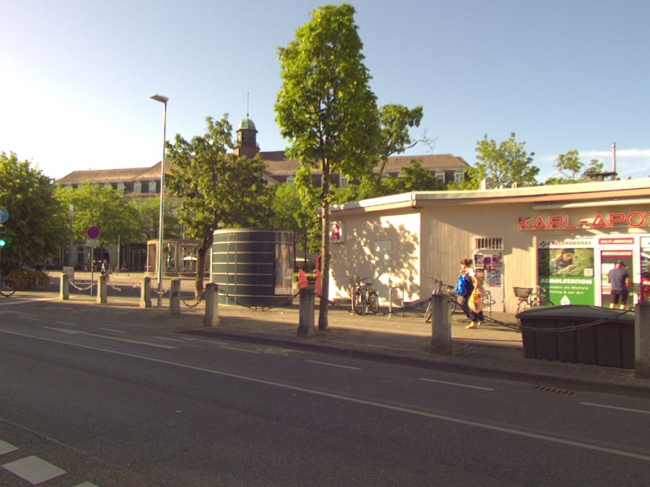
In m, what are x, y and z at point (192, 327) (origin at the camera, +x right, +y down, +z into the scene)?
(-3.38, 2.08, 13.18)

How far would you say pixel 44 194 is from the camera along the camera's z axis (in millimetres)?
27036

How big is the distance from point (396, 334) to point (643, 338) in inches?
199

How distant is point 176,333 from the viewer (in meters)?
12.6

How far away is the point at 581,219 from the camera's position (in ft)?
58.4

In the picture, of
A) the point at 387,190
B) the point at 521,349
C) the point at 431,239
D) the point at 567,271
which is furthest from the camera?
the point at 387,190

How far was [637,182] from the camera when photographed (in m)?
16.8

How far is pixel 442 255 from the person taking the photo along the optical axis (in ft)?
62.9

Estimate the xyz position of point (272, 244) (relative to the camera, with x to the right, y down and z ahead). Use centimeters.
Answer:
(-183, 2, 1819)

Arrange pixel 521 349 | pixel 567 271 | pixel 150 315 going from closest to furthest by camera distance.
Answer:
1. pixel 521 349
2. pixel 150 315
3. pixel 567 271

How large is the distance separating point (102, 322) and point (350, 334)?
751cm

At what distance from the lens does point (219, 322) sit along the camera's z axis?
41.5ft

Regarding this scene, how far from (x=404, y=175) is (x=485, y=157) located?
7.25 metres

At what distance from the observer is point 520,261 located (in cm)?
1845

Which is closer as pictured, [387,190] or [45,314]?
[45,314]

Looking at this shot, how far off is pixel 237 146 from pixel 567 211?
1304cm

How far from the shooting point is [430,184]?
30.2 metres

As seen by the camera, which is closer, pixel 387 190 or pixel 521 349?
pixel 521 349

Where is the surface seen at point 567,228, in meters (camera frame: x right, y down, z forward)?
(7.50, -0.45, 17.91)

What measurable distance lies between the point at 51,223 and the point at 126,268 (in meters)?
46.4

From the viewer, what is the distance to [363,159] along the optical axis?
39.9 feet

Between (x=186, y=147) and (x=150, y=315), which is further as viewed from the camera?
(x=186, y=147)

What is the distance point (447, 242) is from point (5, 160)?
79.3ft
